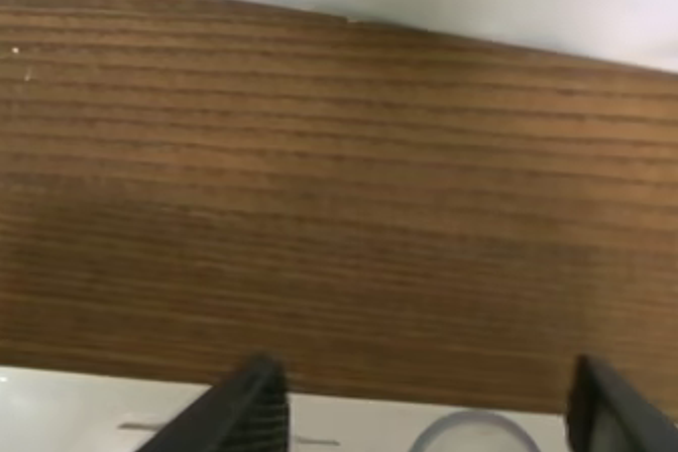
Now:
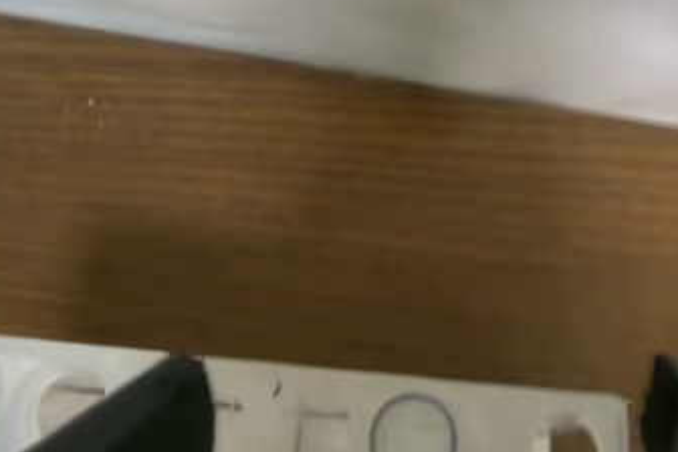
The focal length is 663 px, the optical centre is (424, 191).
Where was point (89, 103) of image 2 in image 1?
[12, 51]
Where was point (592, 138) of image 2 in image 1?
[627, 93]
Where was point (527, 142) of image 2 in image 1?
[550, 98]
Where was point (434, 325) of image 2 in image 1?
[443, 321]
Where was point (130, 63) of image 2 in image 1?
[64, 3]
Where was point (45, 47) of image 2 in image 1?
out of view
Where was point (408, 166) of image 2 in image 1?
[407, 126]
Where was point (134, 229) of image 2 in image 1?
[65, 204]
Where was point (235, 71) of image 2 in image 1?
[194, 13]
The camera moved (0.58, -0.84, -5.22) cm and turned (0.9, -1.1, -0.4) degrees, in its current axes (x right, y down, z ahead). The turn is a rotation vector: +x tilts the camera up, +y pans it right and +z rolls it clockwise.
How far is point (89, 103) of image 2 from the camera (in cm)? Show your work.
Match in image 1: (12, 51)
Lens distortion: small
Corrected for the turn = (12, 51) rotated by (-0.9, 1.1, 0.4) degrees = (32, 61)
Parallax in x = 32 − 89 = -57 px
Pixels from centre = 32 − 424 = -392 px
Depth = (focal length × move right − pixels from centre × move ahead) / parallax = (663 × 0.58 − (-392) × (-5.22)) / (-57) = (384.54 − 2046.24) / (-57) = -1661.7 / (-57) = 29.2 cm
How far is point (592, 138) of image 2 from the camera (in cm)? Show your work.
Match in image 1: (627, 93)
Lens distortion: small
Corrected for the turn = (627, 93) rotated by (-0.9, 1.1, 0.4) degrees = (641, 105)
Parallax in x = 641 − 592 = 49 px
Pixels from centre = 641 − 424 = 217 px
Depth = (focal length × move right − pixels from centre × move ahead) / parallax = (663 × 0.58 − 217 × (-5.22)) / 49 = (384.54 − (-1132.74)) / 49 = 1517.28 / 49 = 31.0 cm
